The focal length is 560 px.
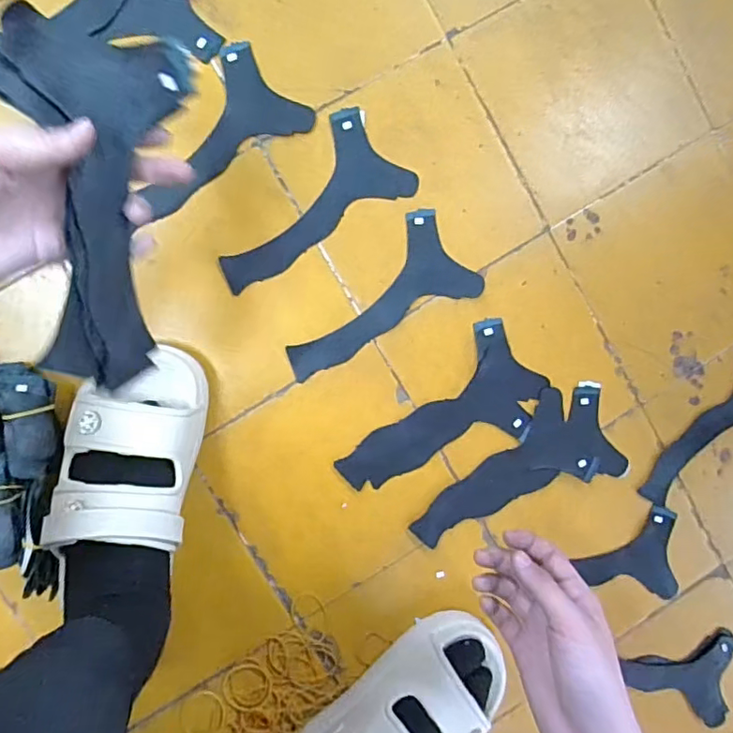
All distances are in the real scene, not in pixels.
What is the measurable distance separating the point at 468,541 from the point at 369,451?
13.3 cm

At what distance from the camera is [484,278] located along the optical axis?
0.531m

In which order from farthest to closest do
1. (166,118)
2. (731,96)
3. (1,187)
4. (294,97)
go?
(731,96) > (294,97) > (166,118) > (1,187)

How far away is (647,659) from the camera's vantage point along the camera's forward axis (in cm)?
58.5

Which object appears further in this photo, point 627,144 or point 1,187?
point 627,144

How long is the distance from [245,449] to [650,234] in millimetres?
439

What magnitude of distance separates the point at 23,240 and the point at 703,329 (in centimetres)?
58.2

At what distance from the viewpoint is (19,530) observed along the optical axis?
1.531 feet

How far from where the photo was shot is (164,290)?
0.493m

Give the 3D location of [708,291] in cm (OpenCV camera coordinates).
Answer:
(33.8, -7.4, 55.3)

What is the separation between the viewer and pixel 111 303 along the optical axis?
0.336 metres

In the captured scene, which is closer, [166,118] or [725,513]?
[166,118]

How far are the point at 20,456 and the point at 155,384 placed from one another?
13.0 cm

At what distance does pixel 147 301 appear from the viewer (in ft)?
1.616

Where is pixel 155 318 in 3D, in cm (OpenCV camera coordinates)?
(-18.7, -4.3, 49.6)

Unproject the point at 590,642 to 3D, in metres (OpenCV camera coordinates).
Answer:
(0.138, 0.171, 0.346)

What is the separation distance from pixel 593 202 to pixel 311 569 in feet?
1.455

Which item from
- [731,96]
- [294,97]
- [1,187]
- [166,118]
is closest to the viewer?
[1,187]

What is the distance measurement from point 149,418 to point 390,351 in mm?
218

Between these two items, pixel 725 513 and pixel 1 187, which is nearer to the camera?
pixel 1 187

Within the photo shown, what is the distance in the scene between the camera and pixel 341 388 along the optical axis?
52.2cm

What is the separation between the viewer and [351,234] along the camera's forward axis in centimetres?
51.5

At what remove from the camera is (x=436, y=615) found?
543 mm
